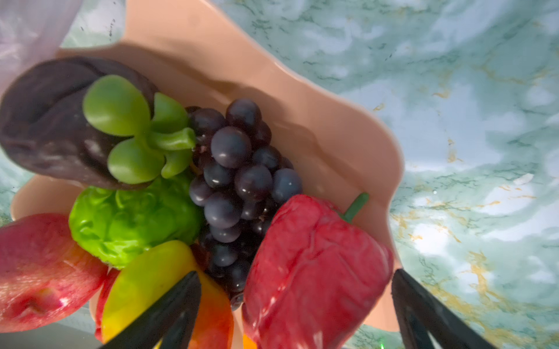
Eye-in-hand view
**how much further forward from the gripper tips to the green fruit at (127, 217)
[centimetres]**
about 2.0 cm

**I want to know the distance between the gripper fingertips and the red strawberry at (315, 256). [centimetres]**
about 2.4 cm

**Do we move right or left to line up with the green fruit at (127, 217)?**
left

**Compute the up-down displacement of the green fruit at (127, 217) from the gripper's pointing axis in the gripper frame. [centimetres]**
up 2.0 cm

